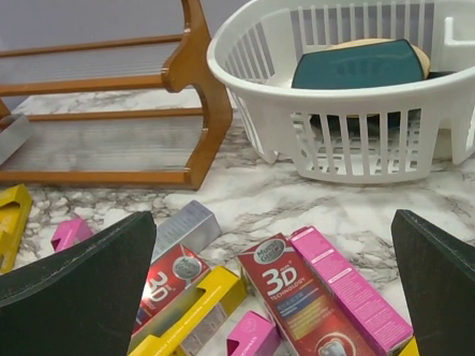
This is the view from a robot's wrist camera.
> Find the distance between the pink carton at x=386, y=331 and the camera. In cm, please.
36.3 centimeters
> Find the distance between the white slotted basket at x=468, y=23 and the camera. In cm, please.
62.9 centimeters
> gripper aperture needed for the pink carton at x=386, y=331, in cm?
3.6 centimeters
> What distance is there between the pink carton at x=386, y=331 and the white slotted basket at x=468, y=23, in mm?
483 millimeters
